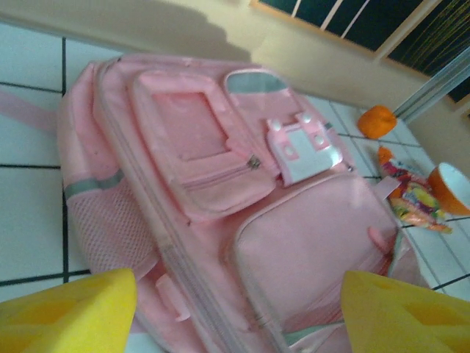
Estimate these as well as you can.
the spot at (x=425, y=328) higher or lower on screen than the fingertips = lower
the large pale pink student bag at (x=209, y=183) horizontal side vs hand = left
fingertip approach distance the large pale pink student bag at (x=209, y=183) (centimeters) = 16
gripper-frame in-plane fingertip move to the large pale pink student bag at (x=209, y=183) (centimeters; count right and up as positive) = (-2, -5)
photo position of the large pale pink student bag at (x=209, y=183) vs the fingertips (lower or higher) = higher
